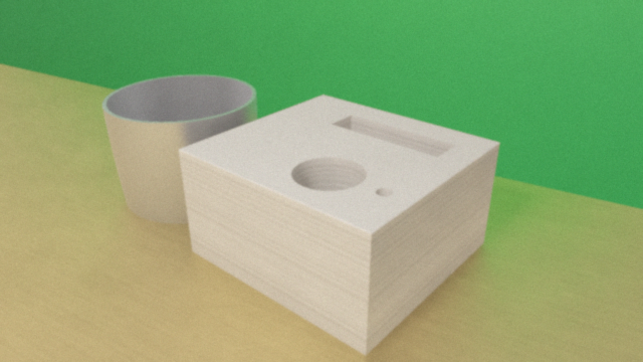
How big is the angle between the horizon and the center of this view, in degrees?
Roughly 27 degrees.
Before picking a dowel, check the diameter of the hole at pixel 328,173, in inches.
Roughly 1.6 inches.
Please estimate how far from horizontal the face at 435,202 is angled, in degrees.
Roughly 90 degrees.
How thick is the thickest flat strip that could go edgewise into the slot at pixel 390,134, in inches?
Roughly 0.8 inches.
